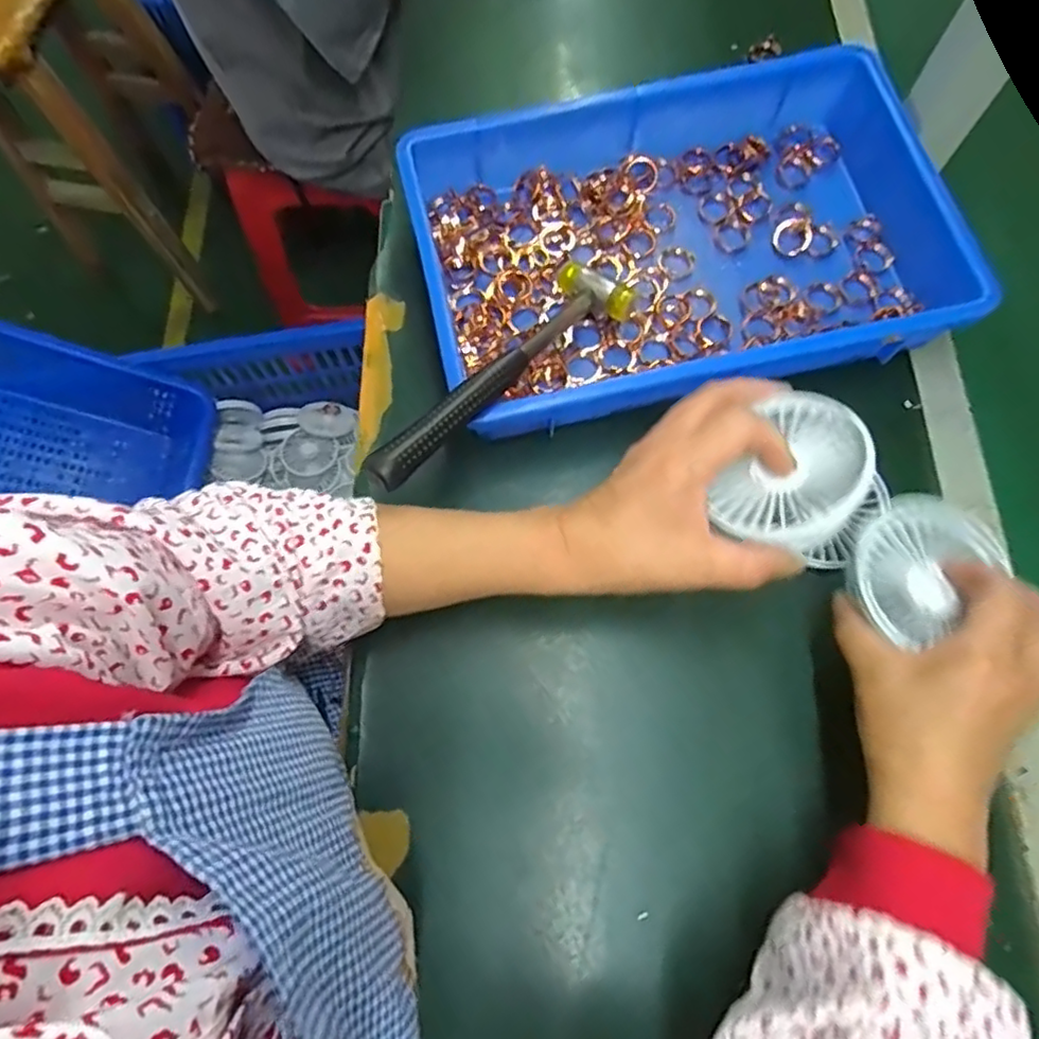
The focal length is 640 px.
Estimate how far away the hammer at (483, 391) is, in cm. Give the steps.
Opposite edges: (363, 470), (617, 282)
True size across the line of sight ≈ 20.3 cm
Size in the image = √((617 − 363)² + (470 − 282)²) = 316 px
Depth = focal length × true size ÷ size in the image = 640 × 20.3 ÷ 316 = 41.1 cm
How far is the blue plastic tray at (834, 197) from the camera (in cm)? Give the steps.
Opposite edges: (427, 291), (944, 182)
True size across the line of sight ≈ 39.1 cm
Size in the image = √((944 − 427)² + (291 − 182)²) = 528 px
Depth = focal length × true size ÷ size in the image = 640 × 39.1 ÷ 528 = 47.4 cm
